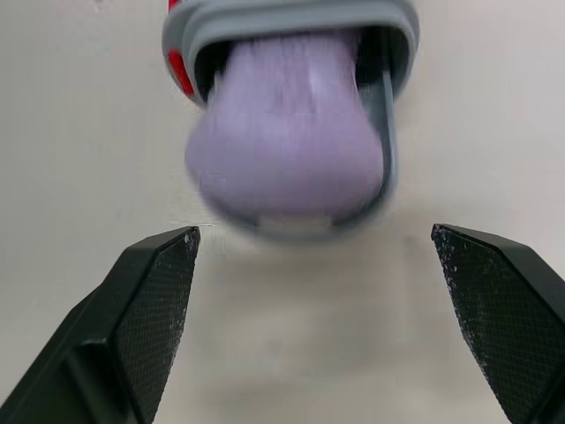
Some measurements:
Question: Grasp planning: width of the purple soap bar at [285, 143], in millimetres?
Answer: About 44 millimetres, judging by the image.

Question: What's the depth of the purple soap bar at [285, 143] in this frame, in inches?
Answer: Close to 3.1 inches.

